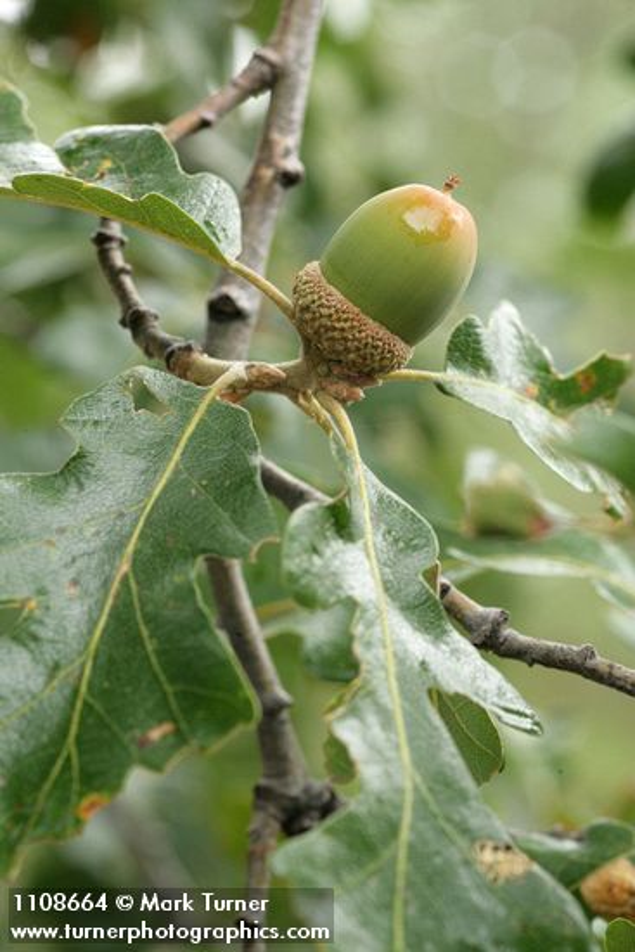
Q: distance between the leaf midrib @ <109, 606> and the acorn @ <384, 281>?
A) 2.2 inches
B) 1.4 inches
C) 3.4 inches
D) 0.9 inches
A
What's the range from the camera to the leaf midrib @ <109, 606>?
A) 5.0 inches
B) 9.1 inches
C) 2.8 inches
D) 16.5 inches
B
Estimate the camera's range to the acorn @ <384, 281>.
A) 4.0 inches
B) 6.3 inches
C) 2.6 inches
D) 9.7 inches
D
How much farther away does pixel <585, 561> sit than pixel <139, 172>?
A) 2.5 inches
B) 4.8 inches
A
